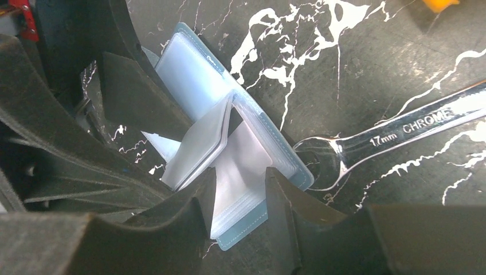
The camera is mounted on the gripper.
The wrench at <340, 153> appears at a camera distance of 0.149m.
To center on the wrench at <340, 153>, the arm must translate right.
